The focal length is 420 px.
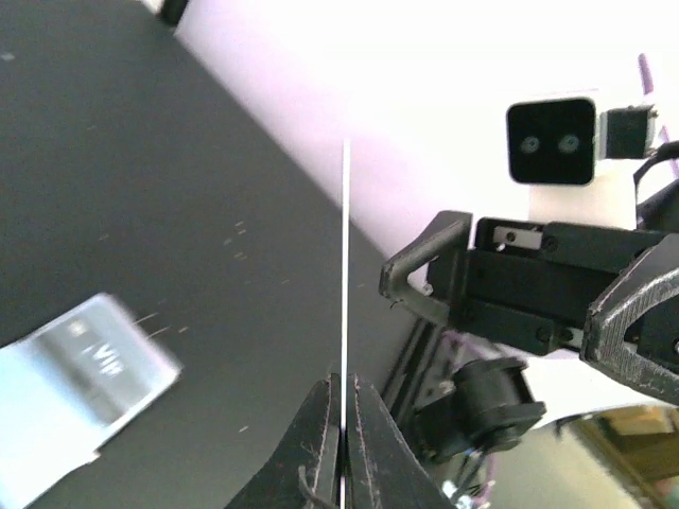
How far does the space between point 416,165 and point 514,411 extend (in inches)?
16.98

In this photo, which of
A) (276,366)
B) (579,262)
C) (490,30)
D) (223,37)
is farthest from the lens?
(223,37)

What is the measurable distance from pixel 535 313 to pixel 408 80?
0.541 meters

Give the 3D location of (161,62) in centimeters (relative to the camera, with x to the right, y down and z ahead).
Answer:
(-27.8, -30.5, 64.2)

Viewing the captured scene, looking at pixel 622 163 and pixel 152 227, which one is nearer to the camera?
pixel 622 163

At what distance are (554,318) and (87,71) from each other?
1.952ft

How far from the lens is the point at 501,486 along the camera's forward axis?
551 mm

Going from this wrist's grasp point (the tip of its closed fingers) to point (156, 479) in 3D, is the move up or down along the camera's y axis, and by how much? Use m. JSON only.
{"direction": "down", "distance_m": 0.134}

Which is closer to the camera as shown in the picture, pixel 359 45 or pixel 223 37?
pixel 359 45

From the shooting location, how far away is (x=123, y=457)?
0.997ft

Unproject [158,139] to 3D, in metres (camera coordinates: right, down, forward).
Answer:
(-0.234, -0.153, 0.533)

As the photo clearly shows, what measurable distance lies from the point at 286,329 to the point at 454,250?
296 millimetres

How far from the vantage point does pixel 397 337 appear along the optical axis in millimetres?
613

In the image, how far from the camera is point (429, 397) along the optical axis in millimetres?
559

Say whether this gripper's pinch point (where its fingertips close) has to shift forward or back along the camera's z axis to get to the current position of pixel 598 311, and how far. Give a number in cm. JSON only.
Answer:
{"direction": "forward", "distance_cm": 3.2}

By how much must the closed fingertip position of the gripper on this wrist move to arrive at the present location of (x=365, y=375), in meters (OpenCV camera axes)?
(0.031, 0.115, 0.426)

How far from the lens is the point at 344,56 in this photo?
0.683m

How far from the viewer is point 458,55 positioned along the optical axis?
2.026 feet

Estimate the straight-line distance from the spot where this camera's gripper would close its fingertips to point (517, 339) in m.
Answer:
0.150

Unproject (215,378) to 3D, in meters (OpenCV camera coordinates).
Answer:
(-0.116, 0.113, 0.388)

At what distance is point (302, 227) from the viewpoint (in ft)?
2.027

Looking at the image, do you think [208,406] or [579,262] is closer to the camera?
[579,262]

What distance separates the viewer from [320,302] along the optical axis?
1.790 ft

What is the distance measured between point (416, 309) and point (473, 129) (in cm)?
53.0

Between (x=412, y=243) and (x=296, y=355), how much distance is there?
0.980ft

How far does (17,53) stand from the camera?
1.538 feet

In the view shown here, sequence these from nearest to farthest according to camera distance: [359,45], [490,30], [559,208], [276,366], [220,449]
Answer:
[559,208] → [220,449] → [276,366] → [490,30] → [359,45]
